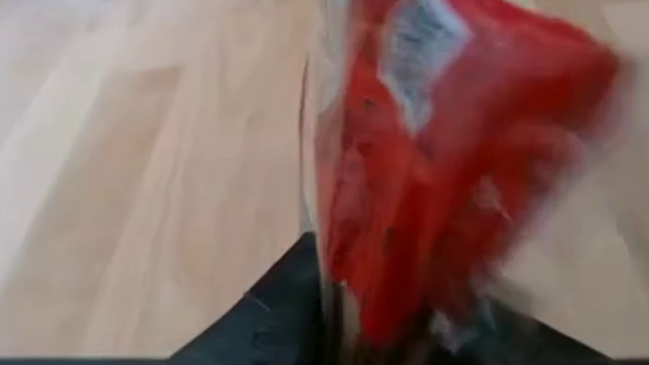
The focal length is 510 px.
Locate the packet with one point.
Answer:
[442, 119]

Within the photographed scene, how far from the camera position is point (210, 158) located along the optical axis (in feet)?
0.760

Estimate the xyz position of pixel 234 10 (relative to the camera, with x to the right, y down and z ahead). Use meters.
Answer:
(-0.057, -0.108, 0.315)

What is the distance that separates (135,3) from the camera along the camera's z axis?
1.140ft

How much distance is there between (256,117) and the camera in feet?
0.800

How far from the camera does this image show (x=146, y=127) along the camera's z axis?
255mm

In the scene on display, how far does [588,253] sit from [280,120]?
5.43 inches

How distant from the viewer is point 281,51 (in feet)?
0.909

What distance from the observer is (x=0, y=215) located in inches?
9.17

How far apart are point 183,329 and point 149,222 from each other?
0.056 metres

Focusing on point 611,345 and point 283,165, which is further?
point 283,165

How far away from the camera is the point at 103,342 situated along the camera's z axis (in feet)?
0.592

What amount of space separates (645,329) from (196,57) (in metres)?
0.243

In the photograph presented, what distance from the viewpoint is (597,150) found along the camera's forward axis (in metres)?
0.196

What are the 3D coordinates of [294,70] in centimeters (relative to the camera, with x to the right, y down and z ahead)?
(-1.6, -5.8, 26.3)

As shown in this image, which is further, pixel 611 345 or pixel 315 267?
pixel 611 345

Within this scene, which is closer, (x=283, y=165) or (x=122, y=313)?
(x=122, y=313)

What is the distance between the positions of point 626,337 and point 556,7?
0.171 meters
